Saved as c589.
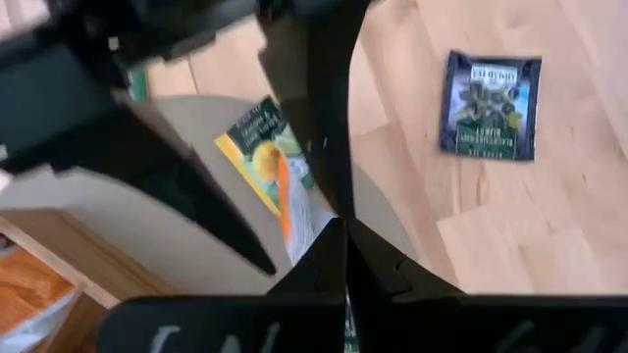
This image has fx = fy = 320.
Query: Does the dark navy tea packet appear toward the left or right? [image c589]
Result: right
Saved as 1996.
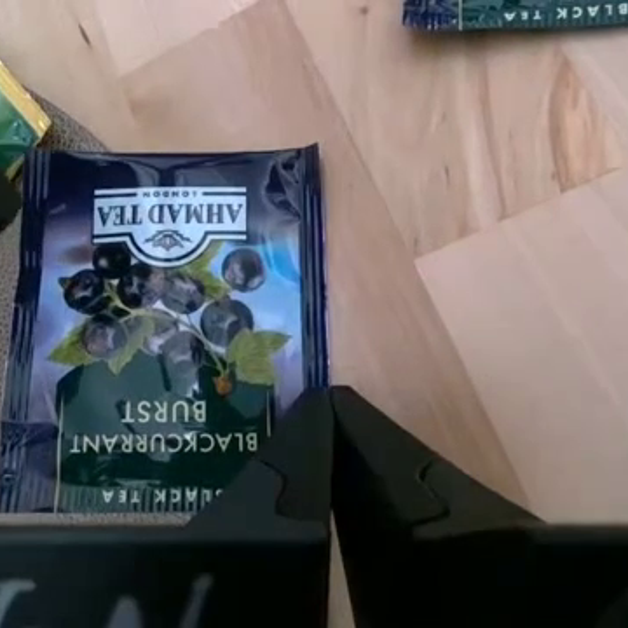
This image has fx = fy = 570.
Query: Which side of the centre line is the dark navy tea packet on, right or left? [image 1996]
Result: left
